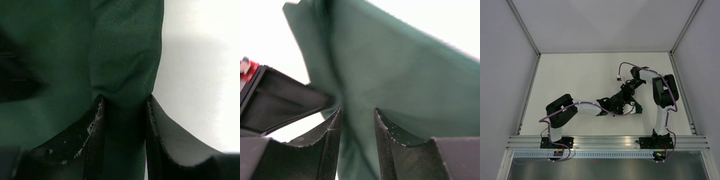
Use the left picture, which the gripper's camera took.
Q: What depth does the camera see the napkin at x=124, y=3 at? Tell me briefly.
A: 0.130m from the camera.
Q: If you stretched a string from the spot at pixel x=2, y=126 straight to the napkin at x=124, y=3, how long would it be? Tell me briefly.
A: roughly 0.121m
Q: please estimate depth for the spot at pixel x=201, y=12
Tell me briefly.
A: 0.138m from the camera.
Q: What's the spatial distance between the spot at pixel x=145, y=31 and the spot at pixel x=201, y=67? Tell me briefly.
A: They're about 0.038m apart.
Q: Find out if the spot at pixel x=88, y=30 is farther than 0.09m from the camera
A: yes
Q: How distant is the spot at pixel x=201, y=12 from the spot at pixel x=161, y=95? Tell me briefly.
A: roughly 0.050m
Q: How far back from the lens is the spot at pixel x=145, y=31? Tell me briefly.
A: Close to 0.132m.
